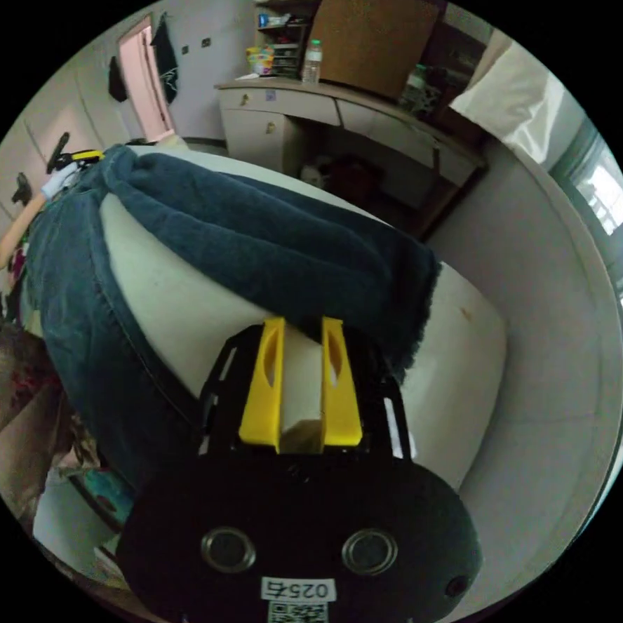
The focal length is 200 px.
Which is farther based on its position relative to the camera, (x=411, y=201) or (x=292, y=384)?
(x=411, y=201)

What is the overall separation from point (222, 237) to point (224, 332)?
0.342 ft

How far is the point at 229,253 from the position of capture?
0.190 metres

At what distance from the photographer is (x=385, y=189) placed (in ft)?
4.228

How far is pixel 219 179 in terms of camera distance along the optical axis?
0.686 feet

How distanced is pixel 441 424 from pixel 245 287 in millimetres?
255

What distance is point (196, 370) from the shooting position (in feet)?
0.522

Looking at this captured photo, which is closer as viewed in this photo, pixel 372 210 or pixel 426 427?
pixel 426 427

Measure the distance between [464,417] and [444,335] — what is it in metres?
0.105

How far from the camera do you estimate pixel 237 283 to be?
187 mm

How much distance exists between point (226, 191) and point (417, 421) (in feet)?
1.109

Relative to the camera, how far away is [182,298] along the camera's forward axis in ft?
0.593

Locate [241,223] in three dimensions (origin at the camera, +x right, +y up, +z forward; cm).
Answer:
(-7.8, 10.1, 20.4)

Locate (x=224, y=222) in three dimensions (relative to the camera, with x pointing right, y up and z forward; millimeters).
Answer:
(-101, 105, 205)

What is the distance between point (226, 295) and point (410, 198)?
1.599m

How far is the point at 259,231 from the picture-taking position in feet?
0.668

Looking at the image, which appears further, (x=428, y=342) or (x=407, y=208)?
(x=407, y=208)

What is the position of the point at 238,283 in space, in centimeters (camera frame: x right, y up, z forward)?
(-7.3, 2.8, 18.7)

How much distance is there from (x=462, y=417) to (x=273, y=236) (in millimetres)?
302

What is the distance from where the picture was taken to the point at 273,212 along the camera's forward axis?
0.204 meters

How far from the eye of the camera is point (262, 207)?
20.4 cm
